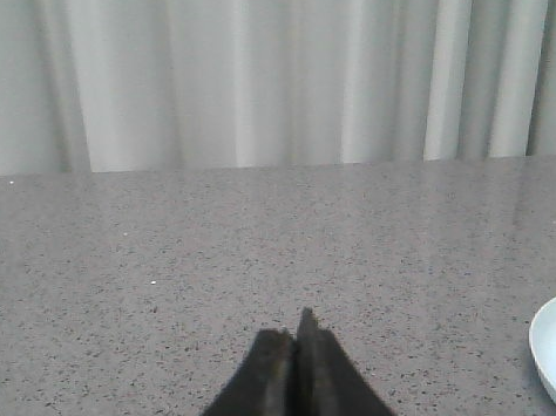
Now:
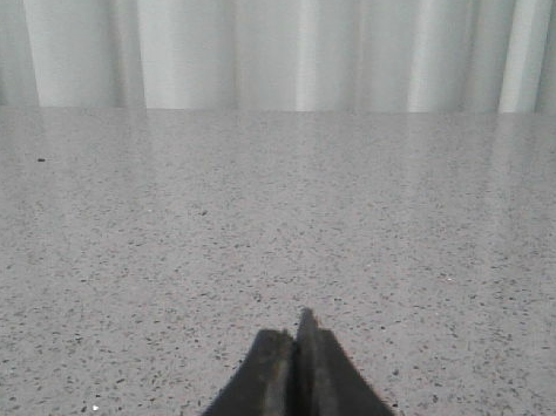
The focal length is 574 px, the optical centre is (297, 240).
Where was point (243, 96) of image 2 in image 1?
[186, 155]
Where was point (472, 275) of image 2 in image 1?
[390, 368]
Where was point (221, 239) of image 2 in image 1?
[170, 341]
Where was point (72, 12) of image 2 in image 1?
[11, 85]
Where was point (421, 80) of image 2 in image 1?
[352, 134]
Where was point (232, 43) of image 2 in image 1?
[172, 108]
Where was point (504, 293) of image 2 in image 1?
[417, 387]
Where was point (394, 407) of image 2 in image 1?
out of view
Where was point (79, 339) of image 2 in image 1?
out of view
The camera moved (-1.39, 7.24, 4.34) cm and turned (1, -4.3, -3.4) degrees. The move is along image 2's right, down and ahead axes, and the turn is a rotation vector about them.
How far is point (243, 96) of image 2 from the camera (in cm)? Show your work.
Match in image 1: (186, 155)
Lens distortion: small
Without the rotation = (186, 155) rotated by (-1, 4.3, 3.4) degrees = (235, 161)
Disparity in y = 161 − 96 = 65 px
Pixels from centre = 161 − 240 = -79 px
Depth = (focal length × move down − pixels from centre × move ahead) ÷ disparity = (574 × 7.24 − (-79) × 4.34) ÷ 65 = (4155.76 − (-342.86)) ÷ 65 = 4498.62 ÷ 65 = 69.2 cm
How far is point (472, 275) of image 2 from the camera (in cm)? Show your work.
Match in image 1: (390, 368)
Lens distortion: small
Without the rotation = (390, 368) rotated by (-1, 4.3, 3.4) degrees = (427, 387)
Disparity in y = 387 − 275 = 112 px
Pixels from centre = 387 − 240 = 147 px
Depth = (focal length × move down − pixels from centre × move ahead) ÷ disparity = (574 × 7.24 − 147 × 4.34) ÷ 112 = (4155.76 − 637.98) ÷ 112 = 3517.78 ÷ 112 = 31.4 cm
